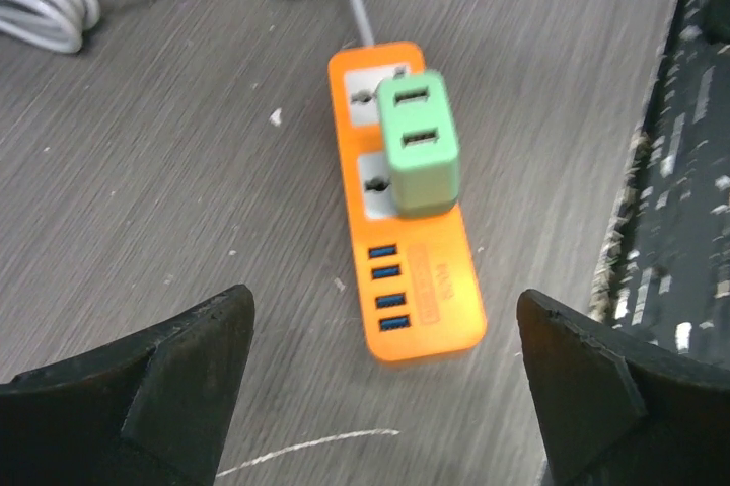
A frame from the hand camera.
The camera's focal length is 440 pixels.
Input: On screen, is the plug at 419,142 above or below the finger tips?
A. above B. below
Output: A. above
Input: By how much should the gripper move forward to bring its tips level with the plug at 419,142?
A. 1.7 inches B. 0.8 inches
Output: A. 1.7 inches
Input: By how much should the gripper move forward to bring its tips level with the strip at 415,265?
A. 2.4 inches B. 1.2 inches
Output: B. 1.2 inches
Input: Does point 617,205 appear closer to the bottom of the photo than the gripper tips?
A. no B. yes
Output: A. no
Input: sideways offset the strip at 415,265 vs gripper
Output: 0.5 inches right
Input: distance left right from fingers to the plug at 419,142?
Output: 0.5 inches right
